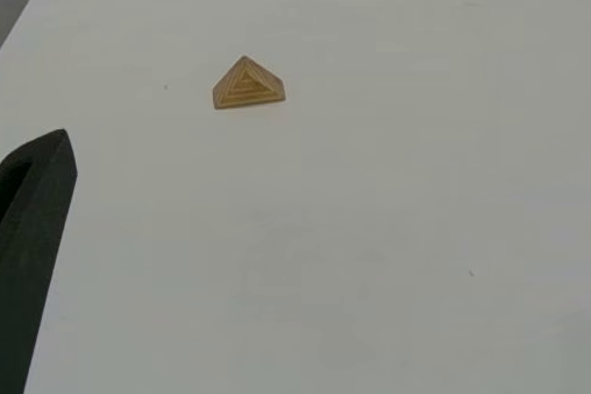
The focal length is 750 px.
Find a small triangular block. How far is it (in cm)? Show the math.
Position in the image: (247, 88)
Edges: (215, 85), (276, 76)
Size in pixels = √((276 − 215)² + (85 − 76)²) = 62 px
Actual size ≈ 4.2 cm
Depth = focal length × actual size ÷ size in pixels = 750 × 4.2 ÷ 62 = 50.8 cm
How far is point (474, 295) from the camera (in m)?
0.370
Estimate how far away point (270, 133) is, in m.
0.478
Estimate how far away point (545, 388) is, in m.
0.329
